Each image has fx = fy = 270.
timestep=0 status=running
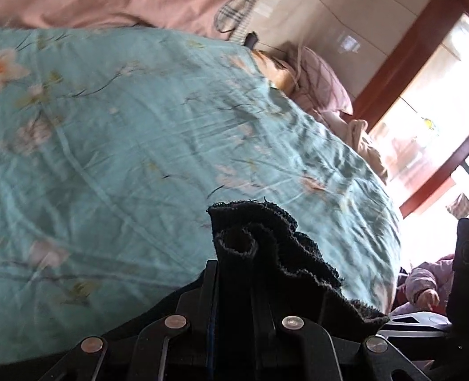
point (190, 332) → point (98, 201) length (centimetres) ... 20.1
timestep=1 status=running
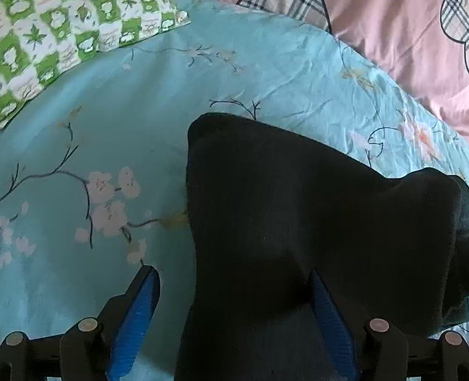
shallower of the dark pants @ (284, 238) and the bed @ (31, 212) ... dark pants
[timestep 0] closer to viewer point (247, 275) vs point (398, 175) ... point (247, 275)
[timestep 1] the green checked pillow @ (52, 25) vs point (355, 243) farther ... green checked pillow @ (52, 25)
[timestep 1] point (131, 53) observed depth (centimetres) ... 30.7
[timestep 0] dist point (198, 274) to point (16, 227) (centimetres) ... 16.8
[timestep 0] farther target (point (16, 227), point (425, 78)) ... point (425, 78)
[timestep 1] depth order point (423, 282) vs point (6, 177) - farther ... point (6, 177)
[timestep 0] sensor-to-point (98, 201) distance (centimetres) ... 23.7
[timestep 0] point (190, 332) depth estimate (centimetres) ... 7.5
